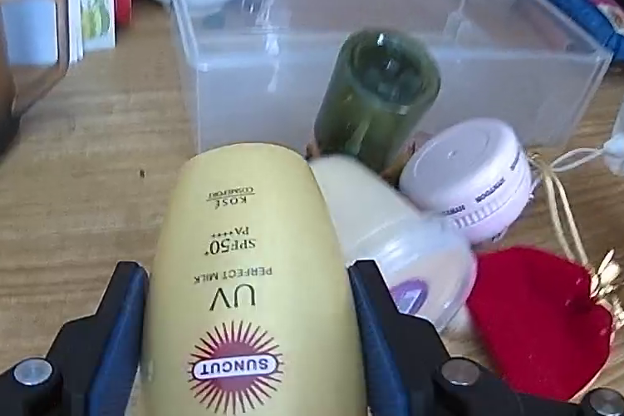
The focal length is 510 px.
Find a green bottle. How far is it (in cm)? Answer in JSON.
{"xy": [379, 94], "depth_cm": 18.2}
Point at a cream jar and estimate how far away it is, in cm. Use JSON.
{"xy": [471, 181], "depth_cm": 20.3}
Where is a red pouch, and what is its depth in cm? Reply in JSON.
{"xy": [539, 328], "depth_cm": 18.5}
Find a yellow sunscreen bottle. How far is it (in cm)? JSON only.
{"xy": [253, 339], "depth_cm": 9.0}
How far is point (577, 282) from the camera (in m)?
0.191
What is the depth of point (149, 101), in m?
0.306
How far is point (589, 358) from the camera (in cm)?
17.2
